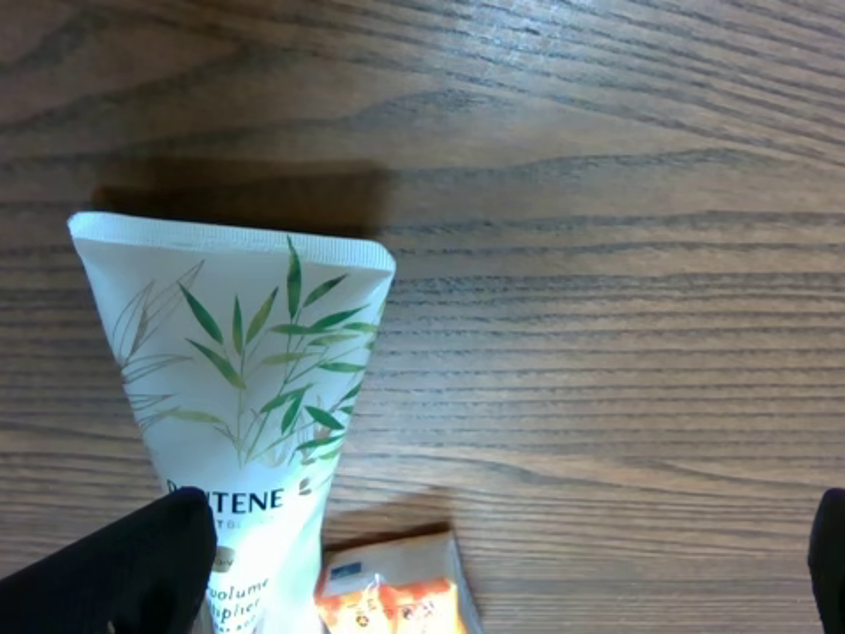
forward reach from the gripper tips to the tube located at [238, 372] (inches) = 2.0
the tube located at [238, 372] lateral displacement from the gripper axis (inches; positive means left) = 2.5
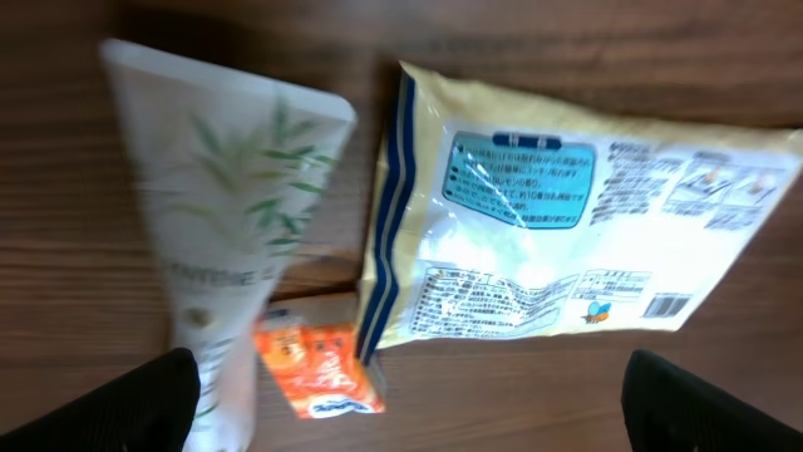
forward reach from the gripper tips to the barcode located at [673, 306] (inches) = 4.4
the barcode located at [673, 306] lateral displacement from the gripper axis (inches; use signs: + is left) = -6.0
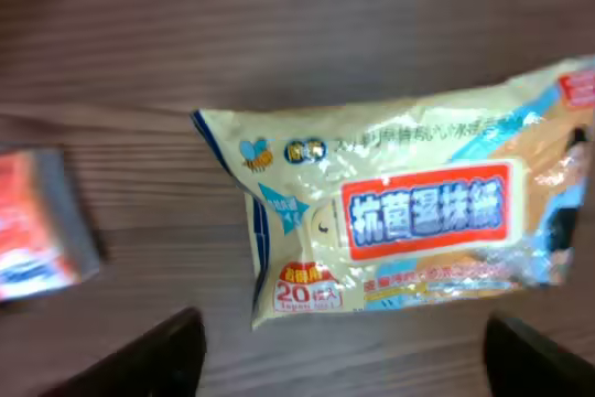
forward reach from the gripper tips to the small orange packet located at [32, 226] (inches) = 3.4
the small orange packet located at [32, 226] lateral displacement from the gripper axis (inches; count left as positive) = 6.3
